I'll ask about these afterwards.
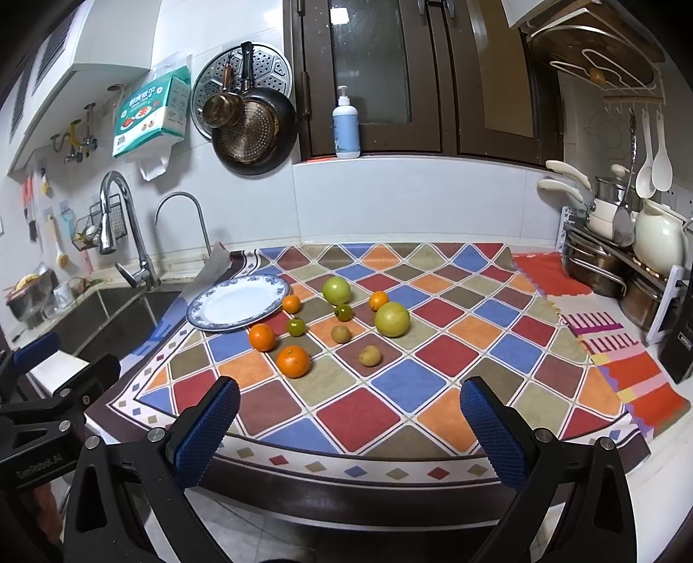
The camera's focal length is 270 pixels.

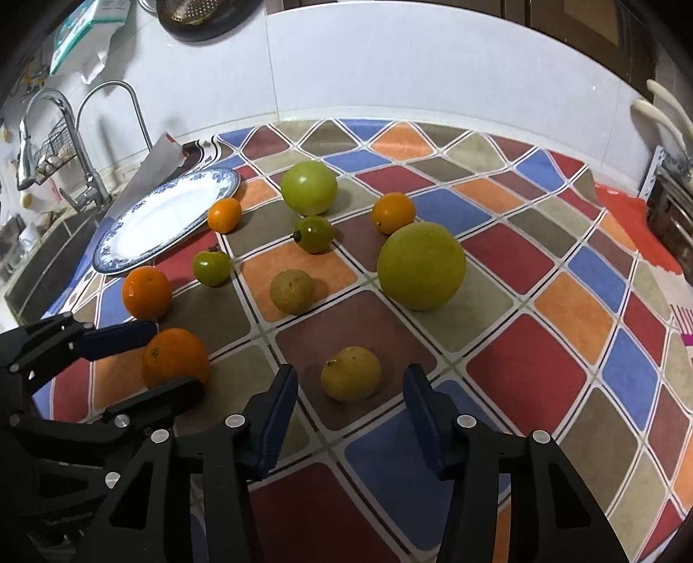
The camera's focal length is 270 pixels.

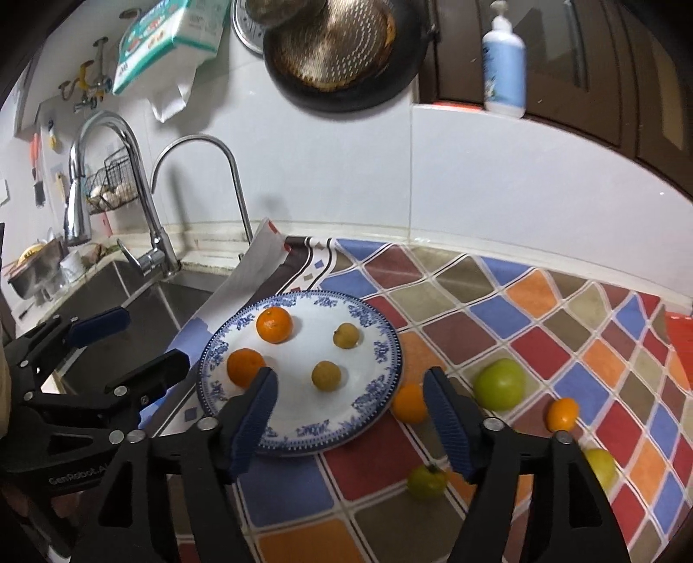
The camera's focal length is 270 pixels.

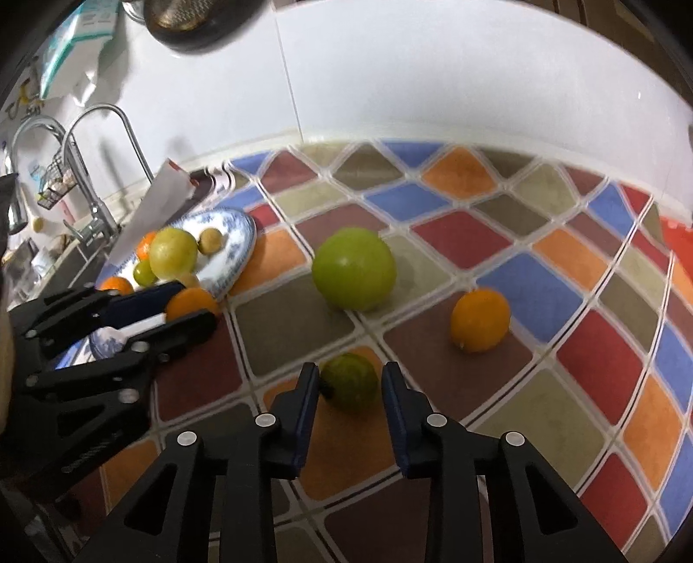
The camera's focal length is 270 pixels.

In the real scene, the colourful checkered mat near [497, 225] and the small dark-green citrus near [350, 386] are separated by 0.198 m, point to point.
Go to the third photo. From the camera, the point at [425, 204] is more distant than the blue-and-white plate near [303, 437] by 0.162 m.
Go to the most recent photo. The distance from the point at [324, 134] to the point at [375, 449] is 0.348 m.
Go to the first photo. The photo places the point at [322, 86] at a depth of 0.526 m.
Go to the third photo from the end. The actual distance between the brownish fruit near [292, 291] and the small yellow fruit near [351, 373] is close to 0.060 m.
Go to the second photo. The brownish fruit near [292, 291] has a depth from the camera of 0.149 m.
